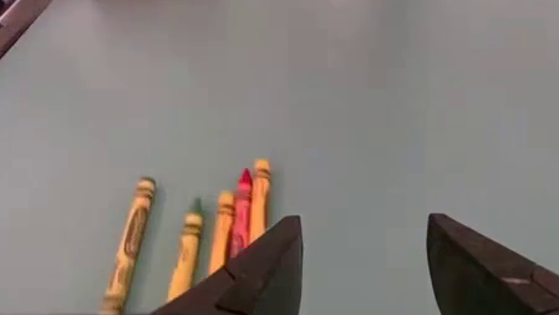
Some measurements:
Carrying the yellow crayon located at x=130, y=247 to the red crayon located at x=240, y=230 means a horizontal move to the right in the frame.
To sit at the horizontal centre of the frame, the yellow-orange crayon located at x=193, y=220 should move right.
